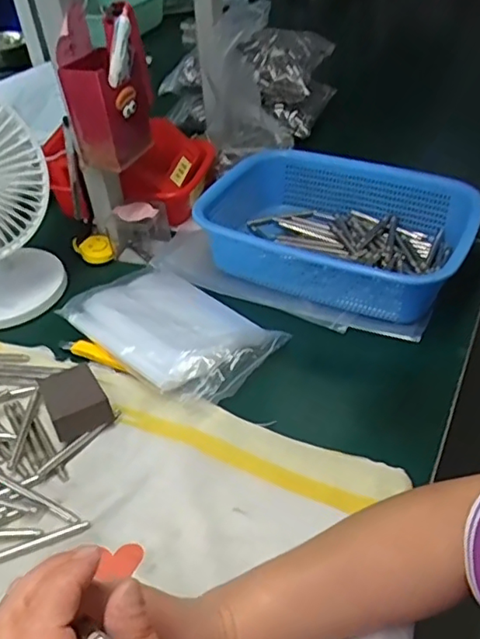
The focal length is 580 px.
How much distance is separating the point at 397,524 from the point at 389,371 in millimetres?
239

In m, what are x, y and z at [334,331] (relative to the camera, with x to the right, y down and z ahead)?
(0.097, 0.013, 0.594)

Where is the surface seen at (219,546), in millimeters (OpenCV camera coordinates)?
(-15, 170, 421)

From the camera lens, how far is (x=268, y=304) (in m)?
0.64

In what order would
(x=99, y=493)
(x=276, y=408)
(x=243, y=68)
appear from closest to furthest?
(x=99, y=493), (x=276, y=408), (x=243, y=68)

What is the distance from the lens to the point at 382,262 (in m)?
0.65

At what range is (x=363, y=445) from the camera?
0.65 meters

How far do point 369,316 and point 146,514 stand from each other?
0.30 meters

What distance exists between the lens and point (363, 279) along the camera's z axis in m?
0.56

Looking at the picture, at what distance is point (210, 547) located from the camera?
0.42 m

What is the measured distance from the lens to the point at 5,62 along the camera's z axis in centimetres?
144.8

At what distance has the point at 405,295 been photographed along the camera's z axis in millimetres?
550

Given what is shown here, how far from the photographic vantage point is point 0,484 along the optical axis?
47.5cm

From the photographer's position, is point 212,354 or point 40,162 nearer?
point 212,354

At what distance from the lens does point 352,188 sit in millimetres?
716

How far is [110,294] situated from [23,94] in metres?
0.50

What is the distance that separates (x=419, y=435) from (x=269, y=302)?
0.718ft

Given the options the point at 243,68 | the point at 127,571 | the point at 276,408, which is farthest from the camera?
the point at 243,68

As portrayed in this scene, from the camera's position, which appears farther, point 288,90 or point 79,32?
point 288,90

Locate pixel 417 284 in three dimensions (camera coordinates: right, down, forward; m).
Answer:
(0.161, -0.031, 0.526)

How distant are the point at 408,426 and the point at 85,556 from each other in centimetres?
44.4

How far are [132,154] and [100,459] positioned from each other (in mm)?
371

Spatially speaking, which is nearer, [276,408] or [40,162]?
[40,162]
